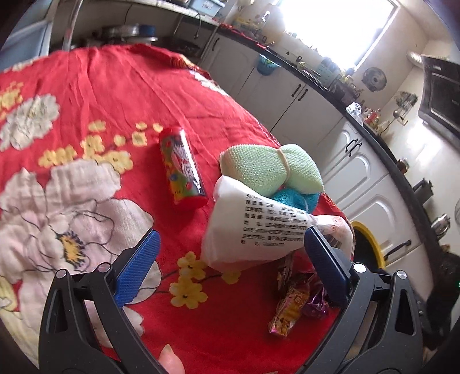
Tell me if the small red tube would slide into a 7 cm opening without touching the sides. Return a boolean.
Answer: True
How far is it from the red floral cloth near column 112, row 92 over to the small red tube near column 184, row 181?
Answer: 20.0 cm
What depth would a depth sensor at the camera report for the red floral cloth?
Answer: 19.9 cm
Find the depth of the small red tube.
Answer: 14.8 cm
